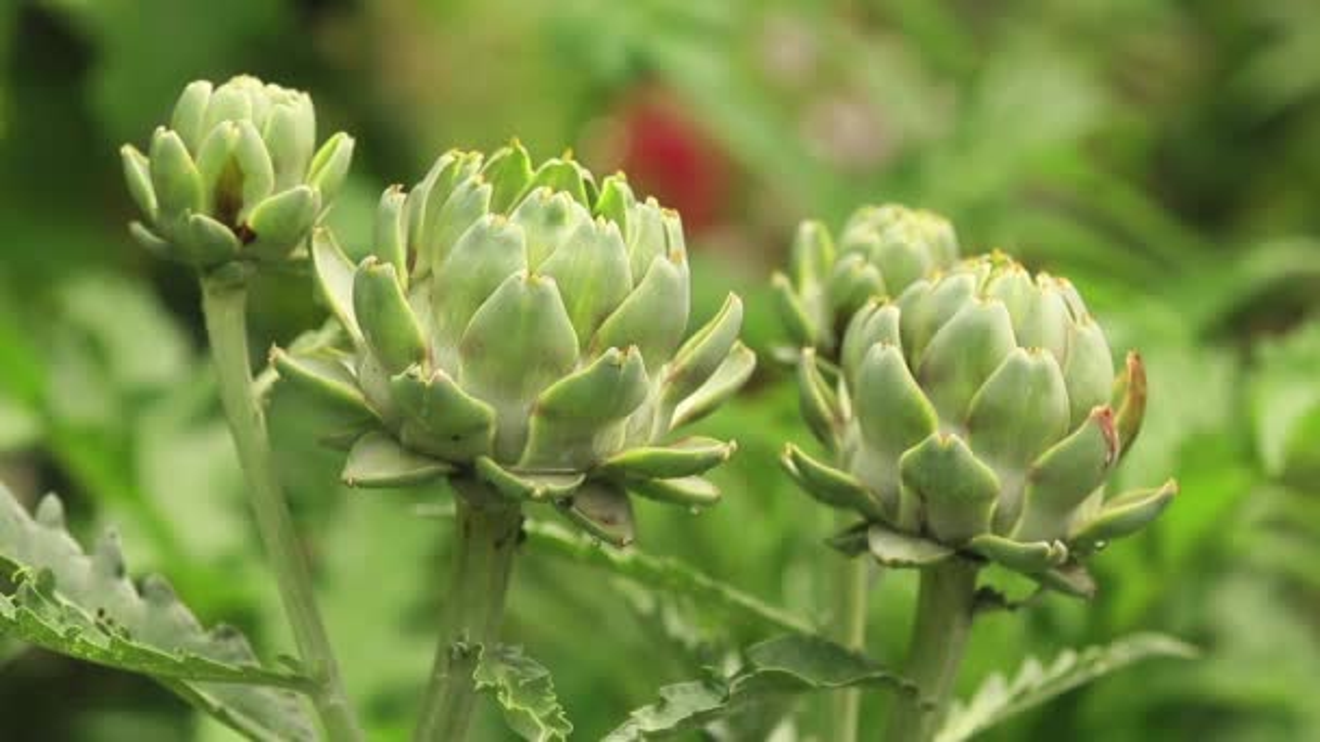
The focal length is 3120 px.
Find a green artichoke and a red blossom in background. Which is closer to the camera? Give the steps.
Green artichoke: at (526, 343), depth ~ 62.3 cm
Red blossom in background: at (667, 157), depth ~ 157.9 cm
Depths: 62.3 < 157.9
Closer to the camera: green artichoke
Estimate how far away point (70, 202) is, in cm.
144.1
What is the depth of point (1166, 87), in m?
1.82
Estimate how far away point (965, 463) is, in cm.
64.6
